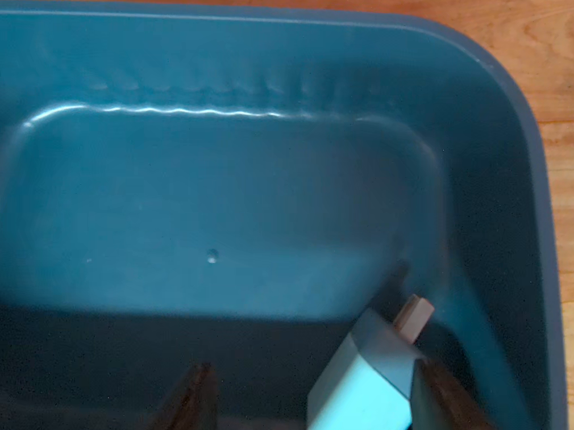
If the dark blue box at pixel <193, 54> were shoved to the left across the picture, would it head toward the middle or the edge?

the edge

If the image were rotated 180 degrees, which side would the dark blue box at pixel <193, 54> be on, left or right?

right

